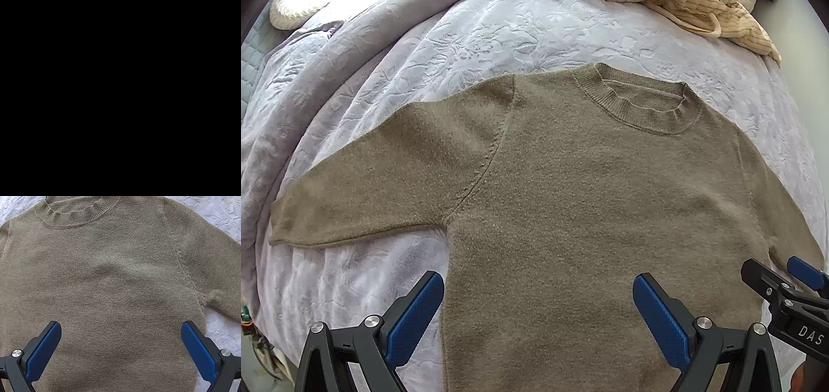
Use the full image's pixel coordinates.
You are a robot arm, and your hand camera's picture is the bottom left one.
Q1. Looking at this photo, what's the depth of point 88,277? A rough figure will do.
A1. Roughly 21 centimeters.

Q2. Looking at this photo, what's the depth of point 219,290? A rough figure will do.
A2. Roughly 19 centimeters.

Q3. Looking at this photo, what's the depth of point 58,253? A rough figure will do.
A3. Roughly 22 centimeters.

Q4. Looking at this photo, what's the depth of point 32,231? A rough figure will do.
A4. Roughly 23 centimeters.

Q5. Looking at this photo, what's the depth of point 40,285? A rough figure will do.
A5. Roughly 21 centimeters.

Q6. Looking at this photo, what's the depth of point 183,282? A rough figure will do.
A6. Roughly 19 centimeters.

